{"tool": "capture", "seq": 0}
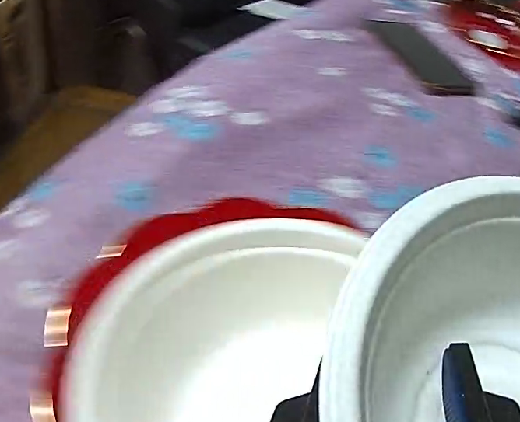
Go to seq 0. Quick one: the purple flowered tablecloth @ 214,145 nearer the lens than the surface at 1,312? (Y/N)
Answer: N.
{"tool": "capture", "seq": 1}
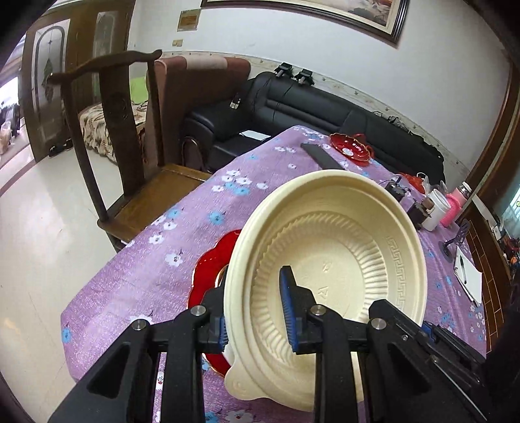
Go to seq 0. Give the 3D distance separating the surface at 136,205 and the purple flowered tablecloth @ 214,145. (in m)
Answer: 0.079 m.
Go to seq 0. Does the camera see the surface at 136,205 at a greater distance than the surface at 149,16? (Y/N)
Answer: N.
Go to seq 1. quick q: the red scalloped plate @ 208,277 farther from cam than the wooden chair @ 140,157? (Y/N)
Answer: N.
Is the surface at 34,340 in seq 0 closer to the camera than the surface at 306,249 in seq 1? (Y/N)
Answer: N.
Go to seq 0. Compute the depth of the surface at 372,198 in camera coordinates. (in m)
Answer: 0.347 m.
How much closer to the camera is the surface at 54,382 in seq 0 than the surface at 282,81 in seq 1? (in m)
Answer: 1.151 m.
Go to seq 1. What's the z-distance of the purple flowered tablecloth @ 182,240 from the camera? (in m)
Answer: 0.252 m.
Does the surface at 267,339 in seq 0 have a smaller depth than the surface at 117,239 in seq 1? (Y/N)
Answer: Y.
